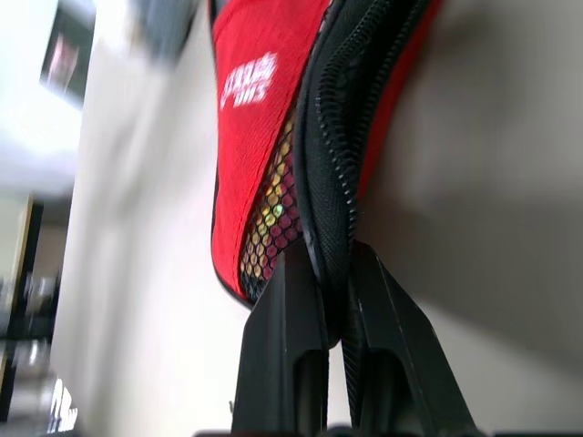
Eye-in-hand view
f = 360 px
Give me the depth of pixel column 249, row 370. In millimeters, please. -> The camera is 61 mm from pixel column 249, row 370.
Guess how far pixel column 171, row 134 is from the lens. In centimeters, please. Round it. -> Around 27 cm.
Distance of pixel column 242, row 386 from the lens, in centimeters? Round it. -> The depth is 6 cm.
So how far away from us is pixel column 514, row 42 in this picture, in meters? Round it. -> Pixel column 514, row 42 sits about 0.09 m away.
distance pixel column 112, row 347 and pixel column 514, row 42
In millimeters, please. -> Straight line: 362 mm.
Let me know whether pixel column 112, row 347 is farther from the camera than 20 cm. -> yes
